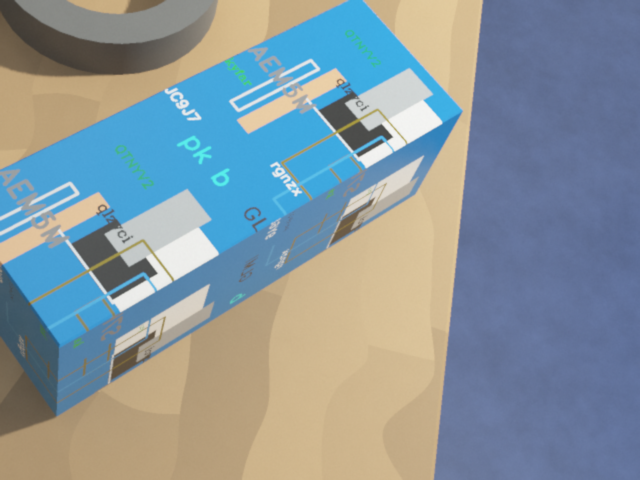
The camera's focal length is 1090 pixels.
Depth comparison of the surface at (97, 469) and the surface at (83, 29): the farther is the surface at (83, 29).
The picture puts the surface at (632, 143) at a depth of 72.3 inches.
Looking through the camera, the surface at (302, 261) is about 19.4 inches away.
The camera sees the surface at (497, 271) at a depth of 65.0 inches.
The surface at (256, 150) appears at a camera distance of 17.2 inches.
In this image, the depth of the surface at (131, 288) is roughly 15.5 inches.
